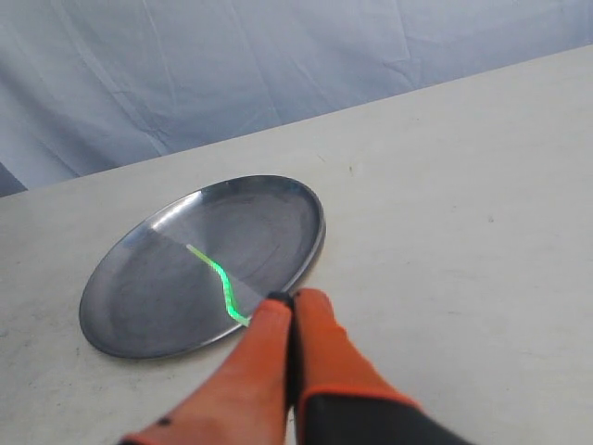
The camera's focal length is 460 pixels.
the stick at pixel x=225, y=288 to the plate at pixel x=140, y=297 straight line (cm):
9.6
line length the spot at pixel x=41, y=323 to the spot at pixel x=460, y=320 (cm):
41.9
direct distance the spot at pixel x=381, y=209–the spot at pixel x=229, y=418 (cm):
39.3
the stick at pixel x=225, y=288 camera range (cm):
42.2
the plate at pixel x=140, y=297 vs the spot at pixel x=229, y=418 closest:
spot at pixel x=229, y=418
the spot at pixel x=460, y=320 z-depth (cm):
31.5
